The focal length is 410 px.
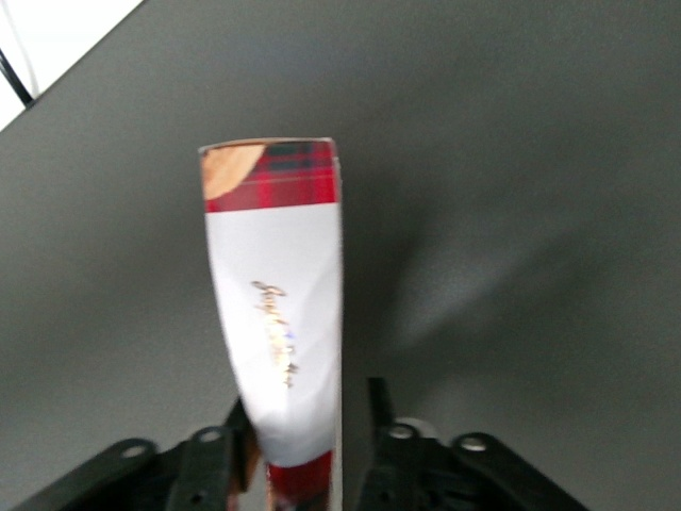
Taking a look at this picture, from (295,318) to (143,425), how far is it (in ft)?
0.540

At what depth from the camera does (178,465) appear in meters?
0.107

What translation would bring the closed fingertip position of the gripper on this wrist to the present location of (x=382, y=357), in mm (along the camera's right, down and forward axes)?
(31, -5, 39)

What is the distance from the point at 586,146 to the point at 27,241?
0.960 ft

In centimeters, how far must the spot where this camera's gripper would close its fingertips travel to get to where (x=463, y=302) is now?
8.3

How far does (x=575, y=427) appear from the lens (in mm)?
190

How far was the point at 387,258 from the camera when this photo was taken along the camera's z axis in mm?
200

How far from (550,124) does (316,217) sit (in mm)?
136

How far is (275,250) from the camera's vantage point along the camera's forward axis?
0.107m

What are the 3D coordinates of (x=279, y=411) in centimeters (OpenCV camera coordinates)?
(-1.8, 4.3, 11.7)

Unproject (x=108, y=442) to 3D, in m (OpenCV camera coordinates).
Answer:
(-0.130, 0.100, 0.227)

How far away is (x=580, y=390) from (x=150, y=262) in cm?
22.2

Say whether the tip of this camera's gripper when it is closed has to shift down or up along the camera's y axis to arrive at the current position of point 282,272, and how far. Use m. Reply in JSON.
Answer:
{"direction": "up", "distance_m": 0.050}

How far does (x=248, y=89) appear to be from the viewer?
0.679 feet

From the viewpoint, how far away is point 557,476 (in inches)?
7.55

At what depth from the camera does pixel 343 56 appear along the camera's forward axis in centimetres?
19.9

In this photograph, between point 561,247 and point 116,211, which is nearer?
point 561,247

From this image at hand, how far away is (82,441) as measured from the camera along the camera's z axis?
229mm

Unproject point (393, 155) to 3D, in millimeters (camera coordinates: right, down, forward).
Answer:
(24, -50, 198)

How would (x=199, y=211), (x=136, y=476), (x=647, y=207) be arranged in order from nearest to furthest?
1. (x=136, y=476)
2. (x=647, y=207)
3. (x=199, y=211)

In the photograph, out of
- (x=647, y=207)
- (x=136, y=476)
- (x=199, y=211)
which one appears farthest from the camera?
(x=199, y=211)

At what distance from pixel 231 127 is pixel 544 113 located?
15.0cm

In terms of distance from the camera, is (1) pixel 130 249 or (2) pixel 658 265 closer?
(2) pixel 658 265

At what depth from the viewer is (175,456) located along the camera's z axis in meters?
0.113

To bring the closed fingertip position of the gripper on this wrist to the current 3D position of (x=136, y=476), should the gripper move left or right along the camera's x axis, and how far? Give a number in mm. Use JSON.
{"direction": "left", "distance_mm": 39}

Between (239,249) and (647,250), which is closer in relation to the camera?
(239,249)

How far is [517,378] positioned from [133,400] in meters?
0.200
